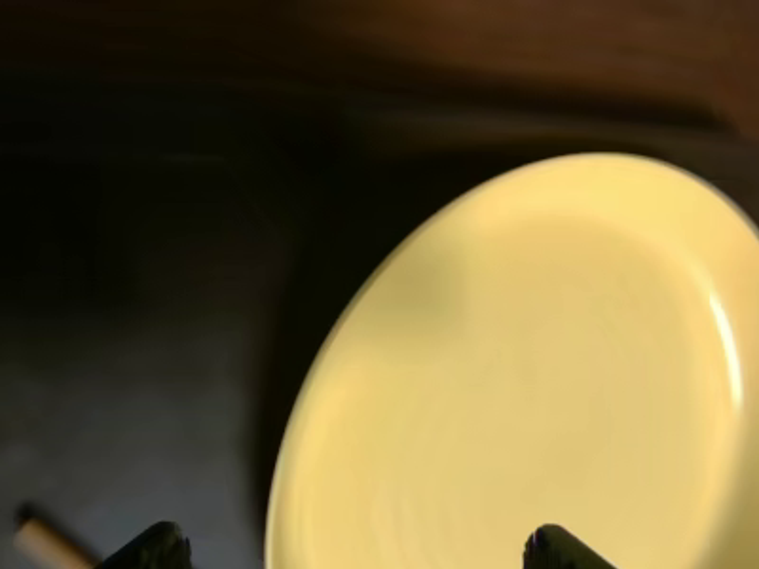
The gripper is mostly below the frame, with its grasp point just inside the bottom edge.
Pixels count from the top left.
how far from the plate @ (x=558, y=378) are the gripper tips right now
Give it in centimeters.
11.5cm.

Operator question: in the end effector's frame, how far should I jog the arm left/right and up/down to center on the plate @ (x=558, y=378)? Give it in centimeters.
6.4cm right, then 2.0cm down.

